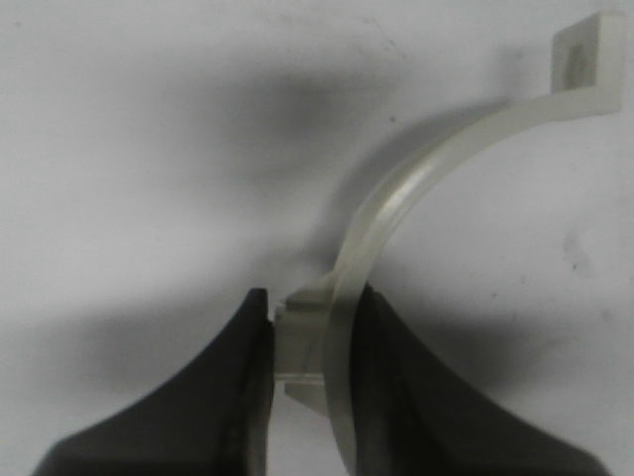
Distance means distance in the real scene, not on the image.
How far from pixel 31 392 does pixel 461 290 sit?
0.127 m

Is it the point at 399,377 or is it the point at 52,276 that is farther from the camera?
the point at 52,276

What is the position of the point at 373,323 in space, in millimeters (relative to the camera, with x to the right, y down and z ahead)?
(12, 23, 106)

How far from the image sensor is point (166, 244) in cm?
13.6

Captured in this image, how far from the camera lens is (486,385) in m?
0.155

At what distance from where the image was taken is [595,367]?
16.0cm

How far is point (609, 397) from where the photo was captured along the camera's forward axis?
16.2cm

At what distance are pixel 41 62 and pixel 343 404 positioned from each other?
11.6 cm

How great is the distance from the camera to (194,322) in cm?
14.0

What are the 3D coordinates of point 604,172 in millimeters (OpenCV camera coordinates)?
(89, -14, 151)

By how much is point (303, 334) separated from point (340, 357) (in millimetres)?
11

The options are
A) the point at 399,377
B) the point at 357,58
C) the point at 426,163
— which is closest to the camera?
the point at 399,377

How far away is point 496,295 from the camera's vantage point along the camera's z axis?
0.152 metres

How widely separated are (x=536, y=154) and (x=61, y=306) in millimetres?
144

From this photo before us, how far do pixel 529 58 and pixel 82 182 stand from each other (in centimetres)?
13.1

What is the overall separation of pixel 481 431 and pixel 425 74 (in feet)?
0.332

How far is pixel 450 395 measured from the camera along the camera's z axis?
77mm

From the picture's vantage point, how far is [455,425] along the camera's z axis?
0.224 ft

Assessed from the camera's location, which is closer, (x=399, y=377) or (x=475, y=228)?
(x=399, y=377)

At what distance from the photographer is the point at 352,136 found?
0.457 feet

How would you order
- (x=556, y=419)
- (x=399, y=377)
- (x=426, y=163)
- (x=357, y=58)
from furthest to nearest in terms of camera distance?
1. (x=556, y=419)
2. (x=357, y=58)
3. (x=426, y=163)
4. (x=399, y=377)

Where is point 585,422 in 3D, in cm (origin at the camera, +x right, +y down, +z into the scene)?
(8.9, 6.8, 16.2)
